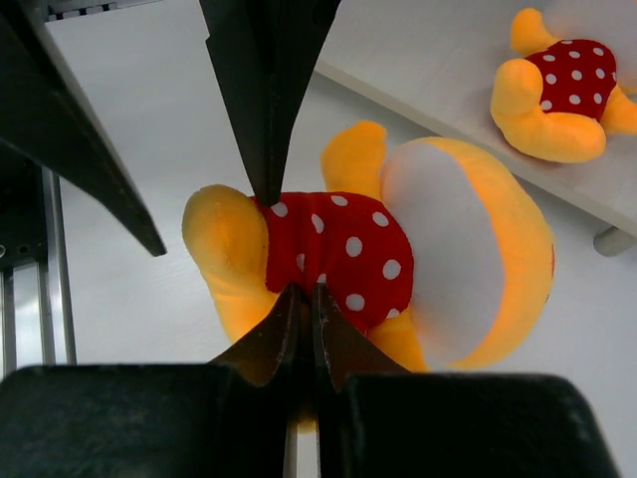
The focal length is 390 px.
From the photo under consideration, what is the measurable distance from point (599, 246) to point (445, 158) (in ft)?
0.946

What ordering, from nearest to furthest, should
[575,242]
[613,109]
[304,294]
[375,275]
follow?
[304,294] < [375,275] < [613,109] < [575,242]

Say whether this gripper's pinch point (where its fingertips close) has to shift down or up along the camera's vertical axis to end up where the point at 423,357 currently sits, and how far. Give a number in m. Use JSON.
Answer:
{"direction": "down", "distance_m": 0.032}

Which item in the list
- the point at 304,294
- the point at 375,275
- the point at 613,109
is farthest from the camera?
the point at 613,109

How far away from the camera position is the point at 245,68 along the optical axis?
11.6 centimetres

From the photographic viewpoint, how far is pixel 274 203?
152 mm

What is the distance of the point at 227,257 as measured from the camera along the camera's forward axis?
0.135 meters

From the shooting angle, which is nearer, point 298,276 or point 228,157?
point 298,276

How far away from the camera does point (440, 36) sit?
397mm

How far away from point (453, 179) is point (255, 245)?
0.092 meters

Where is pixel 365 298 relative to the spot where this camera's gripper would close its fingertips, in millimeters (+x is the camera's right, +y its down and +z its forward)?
(23, 3, 11)

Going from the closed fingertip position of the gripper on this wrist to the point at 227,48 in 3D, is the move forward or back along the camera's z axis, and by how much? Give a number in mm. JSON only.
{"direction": "back", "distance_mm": 26}

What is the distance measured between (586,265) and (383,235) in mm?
303

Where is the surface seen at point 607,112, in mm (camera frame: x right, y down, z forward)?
(231, -104, 308)

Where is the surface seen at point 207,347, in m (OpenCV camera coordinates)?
(-0.093, 0.088, 0.327)

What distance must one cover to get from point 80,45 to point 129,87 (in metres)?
0.099

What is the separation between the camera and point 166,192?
387 millimetres

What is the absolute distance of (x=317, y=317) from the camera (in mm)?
110

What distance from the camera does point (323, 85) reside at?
450mm

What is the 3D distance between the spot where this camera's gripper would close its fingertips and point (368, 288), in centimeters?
2.7

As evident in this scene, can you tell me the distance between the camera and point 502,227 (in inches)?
6.41

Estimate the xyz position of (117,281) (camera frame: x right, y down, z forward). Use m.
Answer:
(-0.180, 0.035, 0.348)

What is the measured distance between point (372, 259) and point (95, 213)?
32.3cm

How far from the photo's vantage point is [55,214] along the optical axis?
0.372 m

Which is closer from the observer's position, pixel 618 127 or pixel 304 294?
pixel 304 294

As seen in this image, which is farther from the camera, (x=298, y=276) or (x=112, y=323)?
(x=112, y=323)

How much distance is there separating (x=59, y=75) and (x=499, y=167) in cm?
16.6
